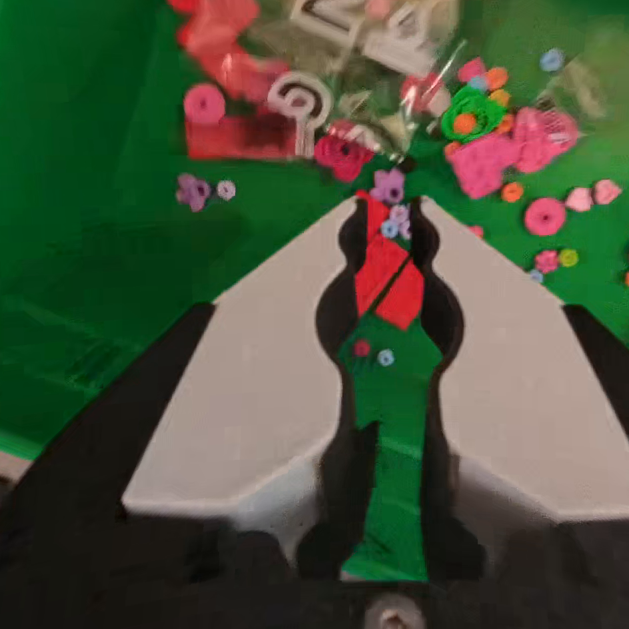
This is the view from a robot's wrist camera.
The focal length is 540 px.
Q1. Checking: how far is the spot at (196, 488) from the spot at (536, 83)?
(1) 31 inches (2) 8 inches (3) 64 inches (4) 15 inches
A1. (2)

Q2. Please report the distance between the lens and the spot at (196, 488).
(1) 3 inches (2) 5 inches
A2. (1)

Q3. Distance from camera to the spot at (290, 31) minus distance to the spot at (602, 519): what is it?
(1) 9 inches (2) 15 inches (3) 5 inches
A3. (3)

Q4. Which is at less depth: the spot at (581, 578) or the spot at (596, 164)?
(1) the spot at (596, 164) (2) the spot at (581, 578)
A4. (2)

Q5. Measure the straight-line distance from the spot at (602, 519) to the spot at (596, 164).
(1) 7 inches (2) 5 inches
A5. (1)

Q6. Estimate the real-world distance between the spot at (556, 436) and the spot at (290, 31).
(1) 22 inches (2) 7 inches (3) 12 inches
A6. (2)

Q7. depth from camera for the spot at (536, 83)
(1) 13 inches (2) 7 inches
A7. (2)

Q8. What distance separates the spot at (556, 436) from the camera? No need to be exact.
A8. 3 inches.

